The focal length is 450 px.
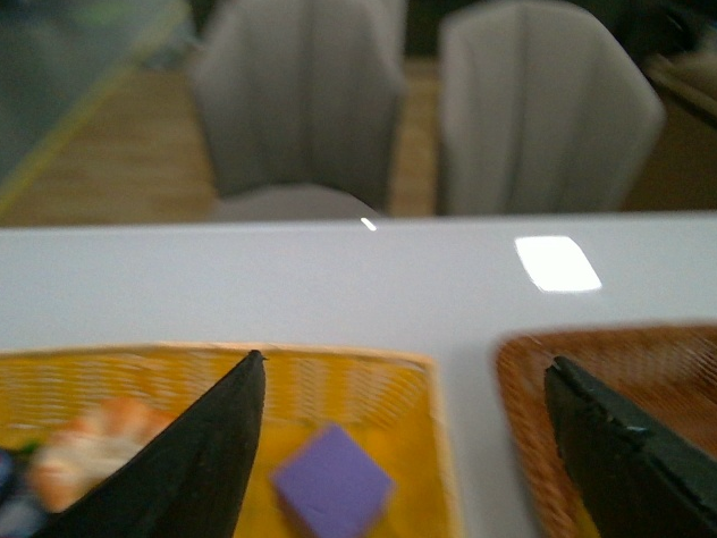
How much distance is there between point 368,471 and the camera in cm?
31.1

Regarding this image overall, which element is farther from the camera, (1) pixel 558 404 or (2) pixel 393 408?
(2) pixel 393 408

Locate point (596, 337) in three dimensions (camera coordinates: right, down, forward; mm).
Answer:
(208, 60, 394)

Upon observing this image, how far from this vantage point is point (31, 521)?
28.6cm

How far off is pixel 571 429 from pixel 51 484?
315mm

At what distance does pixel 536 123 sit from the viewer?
93.3 centimetres

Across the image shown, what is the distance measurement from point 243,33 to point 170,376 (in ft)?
2.905

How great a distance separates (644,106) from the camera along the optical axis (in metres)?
0.902

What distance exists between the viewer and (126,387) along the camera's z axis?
0.360m

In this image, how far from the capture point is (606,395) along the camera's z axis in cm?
8.4

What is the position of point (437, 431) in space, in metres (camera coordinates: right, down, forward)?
(0.054, 0.112, 0.311)

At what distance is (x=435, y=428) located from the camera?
1.036ft

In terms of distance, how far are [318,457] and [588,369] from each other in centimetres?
25.3

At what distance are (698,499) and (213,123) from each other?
1.067m

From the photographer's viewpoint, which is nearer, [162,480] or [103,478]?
[162,480]

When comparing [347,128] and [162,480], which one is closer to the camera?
[162,480]

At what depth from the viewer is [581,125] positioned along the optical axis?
937mm

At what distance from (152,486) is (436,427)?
278mm

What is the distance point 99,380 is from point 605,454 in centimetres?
38.1

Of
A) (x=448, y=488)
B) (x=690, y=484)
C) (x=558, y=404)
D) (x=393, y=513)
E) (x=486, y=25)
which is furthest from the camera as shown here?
(x=486, y=25)

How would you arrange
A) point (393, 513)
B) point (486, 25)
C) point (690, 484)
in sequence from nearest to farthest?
point (690, 484)
point (393, 513)
point (486, 25)

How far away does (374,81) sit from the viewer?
98.3cm

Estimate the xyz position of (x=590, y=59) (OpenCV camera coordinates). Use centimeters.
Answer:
(48.1, -43.4, 93.3)
